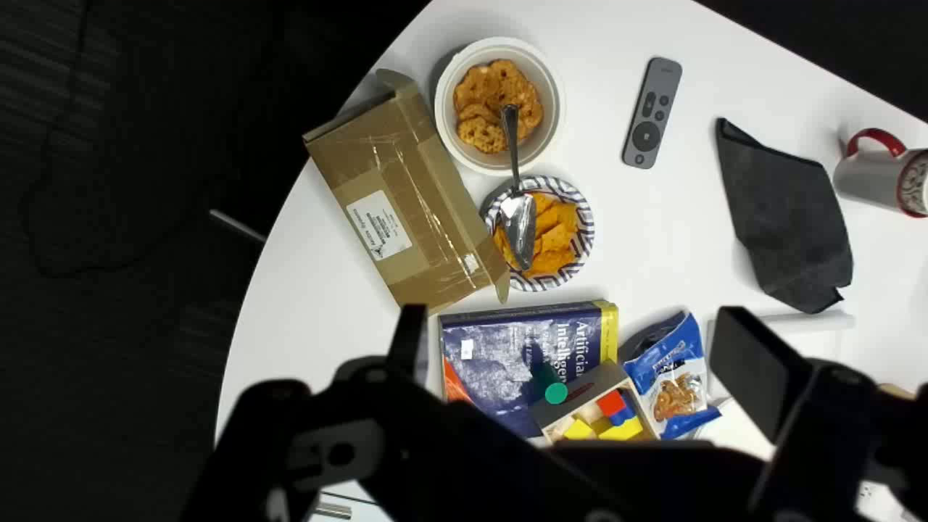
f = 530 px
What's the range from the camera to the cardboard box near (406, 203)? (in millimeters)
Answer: 622
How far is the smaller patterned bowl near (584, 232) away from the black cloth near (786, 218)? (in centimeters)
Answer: 28.5
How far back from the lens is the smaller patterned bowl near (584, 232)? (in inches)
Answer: 27.7
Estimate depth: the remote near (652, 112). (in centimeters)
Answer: 68.9
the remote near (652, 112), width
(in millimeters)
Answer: 48
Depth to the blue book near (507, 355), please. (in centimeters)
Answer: 71.5
